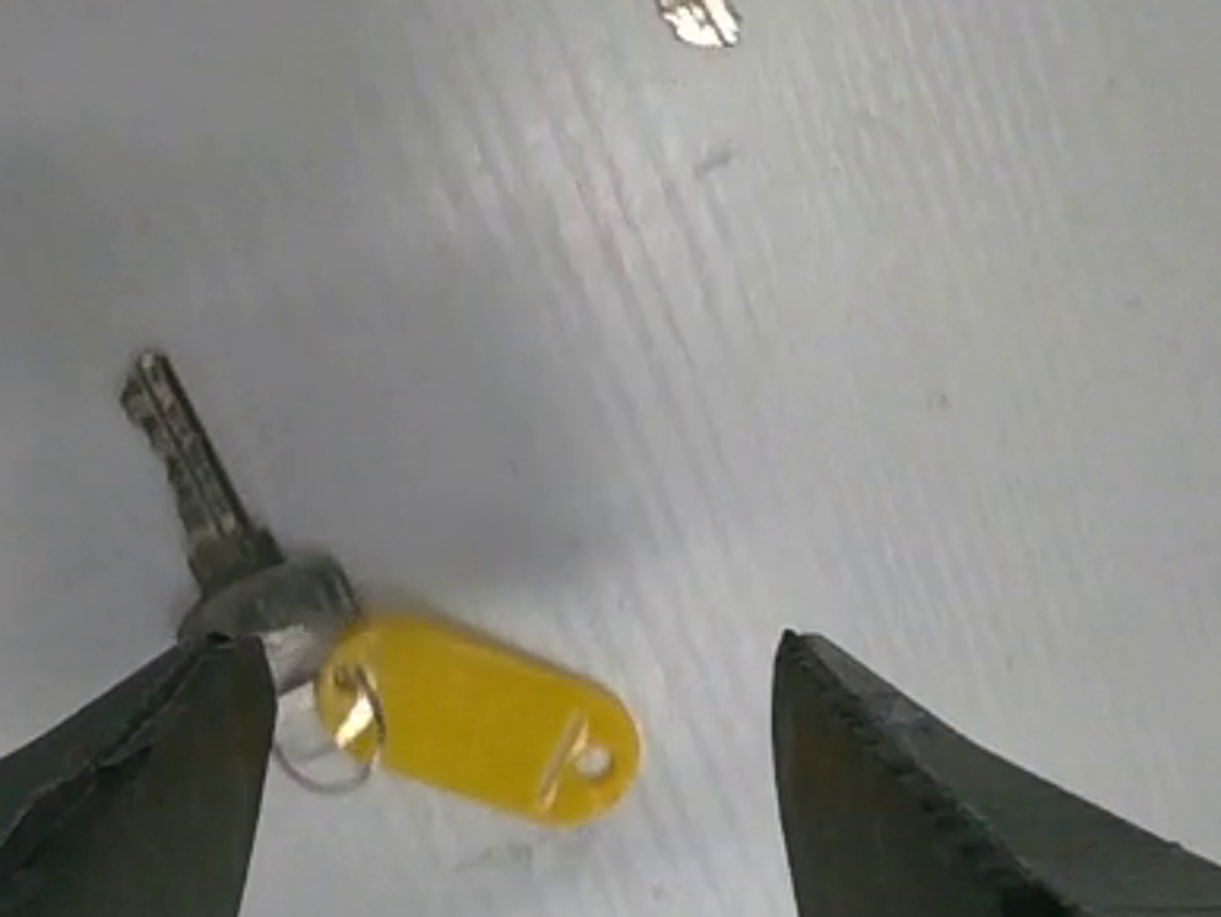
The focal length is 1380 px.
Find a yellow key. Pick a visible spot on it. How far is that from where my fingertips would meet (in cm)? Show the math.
Where the fingertips would meet: pixel (514, 670), depth ≈ 14.9 cm
Yellow key: pixel (457, 713), depth ≈ 16.8 cm
Ahead = object depth - fingertip depth = 16.8 - 14.9 = 1.9 cm
Right of the fingertips ≈ -0.7 cm
Down from the fingertips ≈ 0.8 cm
Straight-line distance = √(ahead² + right² + down²) = √(1.9² + (-0.7)² + 0.8²) = 2.2 cm
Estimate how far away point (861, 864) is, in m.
0.110
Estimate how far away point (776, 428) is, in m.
0.172
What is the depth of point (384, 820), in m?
0.182
